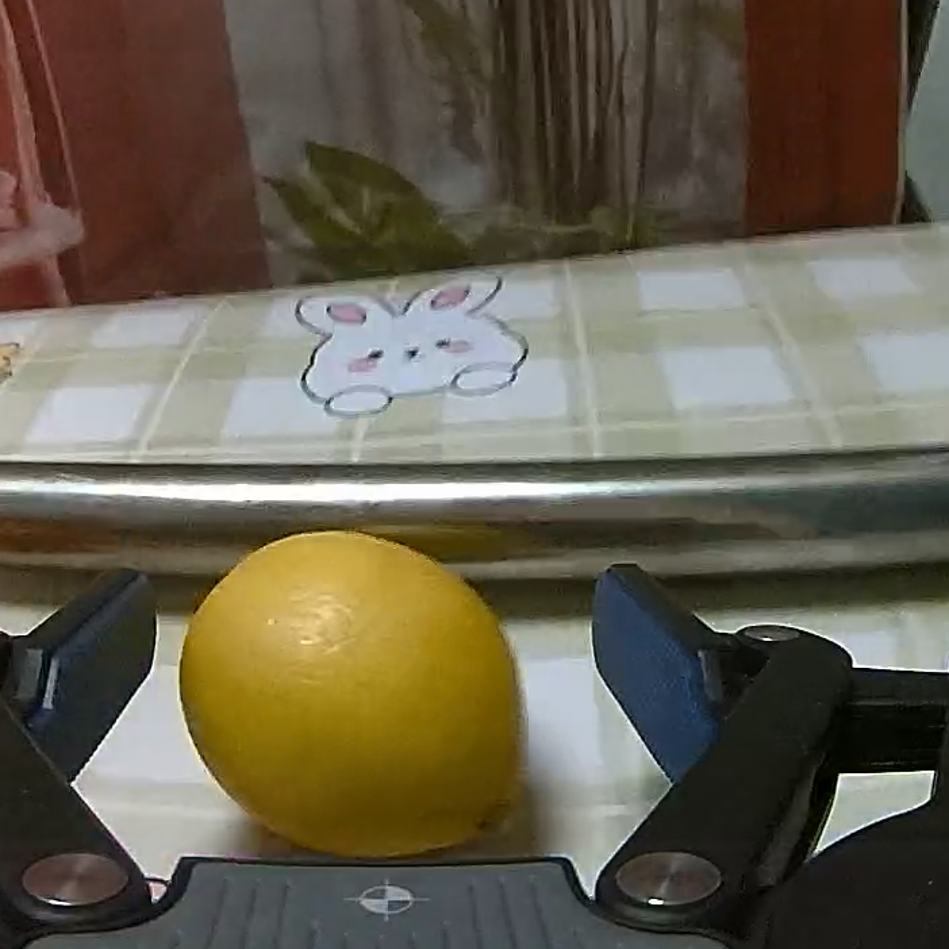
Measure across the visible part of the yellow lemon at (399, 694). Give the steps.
Real span ~ 5.8 cm
Edge pixels: (180, 694), (521, 694)
Span in the image = 521 - 180 = 341 px
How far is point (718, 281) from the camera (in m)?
0.357
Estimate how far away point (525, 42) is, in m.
0.553
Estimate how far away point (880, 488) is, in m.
0.202
